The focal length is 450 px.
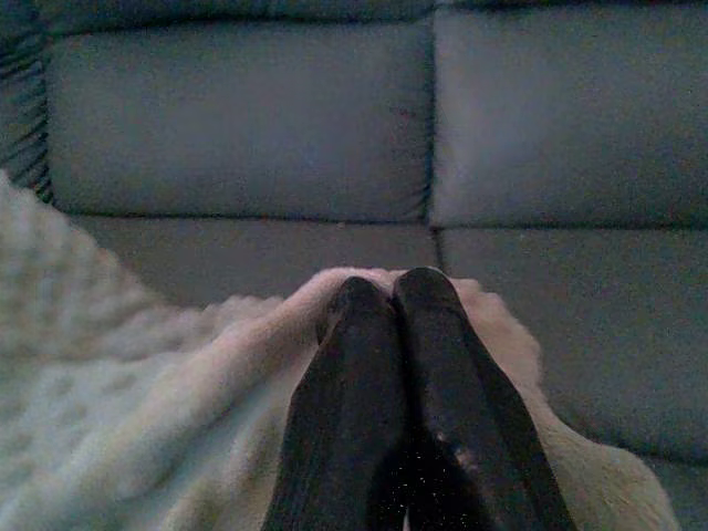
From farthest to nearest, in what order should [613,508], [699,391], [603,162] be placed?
[603,162]
[699,391]
[613,508]

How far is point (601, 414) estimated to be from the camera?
347mm

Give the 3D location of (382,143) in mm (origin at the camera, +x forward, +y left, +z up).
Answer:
(579, -38, 152)

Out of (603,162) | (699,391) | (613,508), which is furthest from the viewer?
(603,162)

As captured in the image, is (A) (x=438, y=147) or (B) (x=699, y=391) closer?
(B) (x=699, y=391)

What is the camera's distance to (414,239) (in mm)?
570

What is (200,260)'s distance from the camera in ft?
1.70

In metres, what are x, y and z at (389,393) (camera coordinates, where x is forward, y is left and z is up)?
(0.061, -0.005, -0.018)

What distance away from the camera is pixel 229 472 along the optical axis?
87 millimetres

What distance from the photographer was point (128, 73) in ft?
1.94

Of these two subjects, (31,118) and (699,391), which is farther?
(31,118)

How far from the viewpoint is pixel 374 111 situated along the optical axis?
574 mm

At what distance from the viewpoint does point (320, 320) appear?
0.302 ft

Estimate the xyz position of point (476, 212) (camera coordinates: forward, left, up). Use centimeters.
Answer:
(58.0, -16.1, 6.1)

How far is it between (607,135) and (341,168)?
0.33 metres

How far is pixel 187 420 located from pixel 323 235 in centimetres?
48.6

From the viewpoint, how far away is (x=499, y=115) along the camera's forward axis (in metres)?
0.55

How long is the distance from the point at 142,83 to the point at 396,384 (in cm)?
64.9

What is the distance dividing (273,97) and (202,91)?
94 millimetres

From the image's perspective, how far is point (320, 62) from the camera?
1.869 feet

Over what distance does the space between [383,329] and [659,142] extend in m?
0.61

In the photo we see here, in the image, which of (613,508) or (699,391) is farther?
(699,391)

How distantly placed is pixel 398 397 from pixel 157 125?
2.038ft
